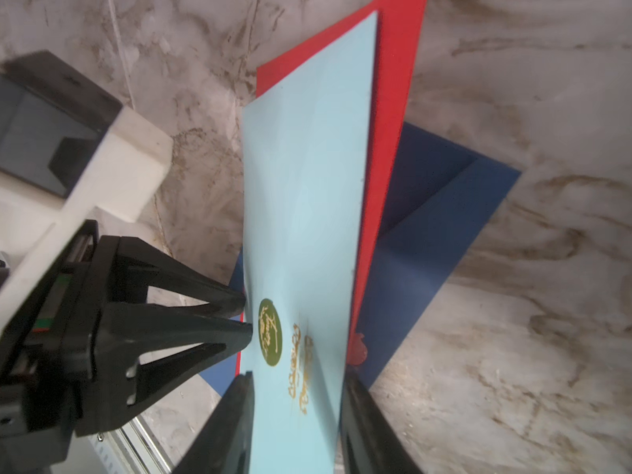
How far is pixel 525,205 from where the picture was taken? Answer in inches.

4.5 in

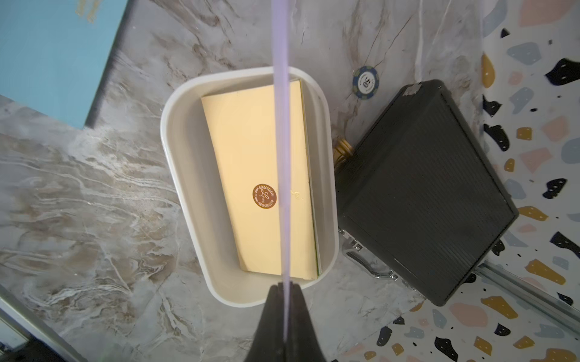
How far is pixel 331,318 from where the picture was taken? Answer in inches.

15.1 in

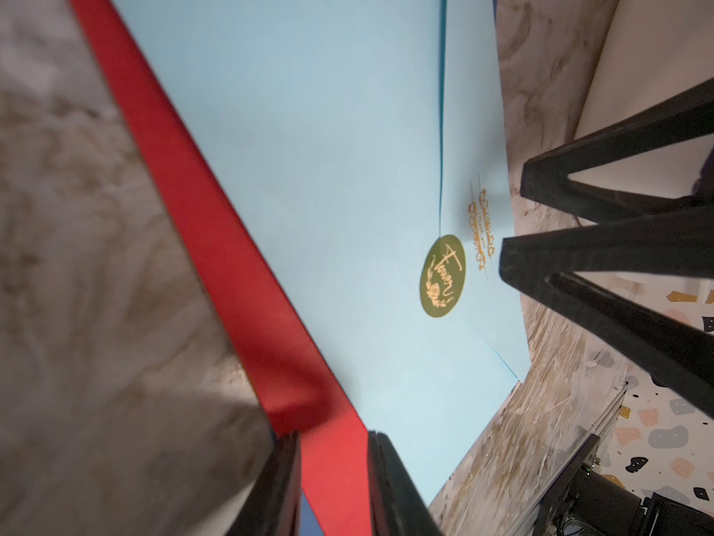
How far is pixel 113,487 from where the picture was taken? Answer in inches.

2.5 in

